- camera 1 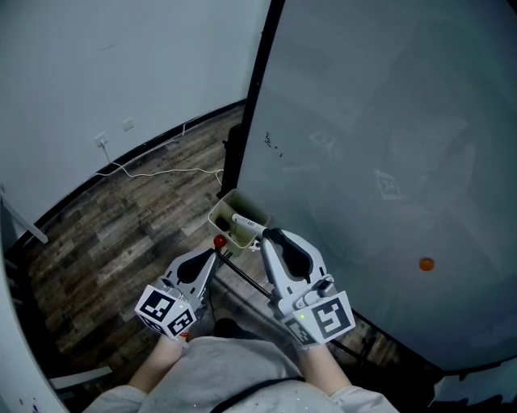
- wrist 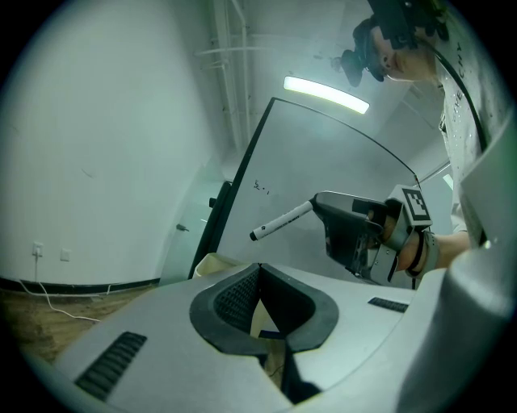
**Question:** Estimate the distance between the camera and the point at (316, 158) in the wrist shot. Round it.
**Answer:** Somewhere near 39 cm.

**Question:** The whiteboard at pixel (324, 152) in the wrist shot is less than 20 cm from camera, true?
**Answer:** Nope.

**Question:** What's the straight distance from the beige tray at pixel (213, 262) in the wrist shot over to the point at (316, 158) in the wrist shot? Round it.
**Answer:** It comes to 44 cm.

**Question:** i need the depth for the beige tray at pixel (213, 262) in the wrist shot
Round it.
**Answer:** Roughly 20 cm.

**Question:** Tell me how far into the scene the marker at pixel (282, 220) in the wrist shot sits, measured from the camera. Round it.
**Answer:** 18 cm or so.

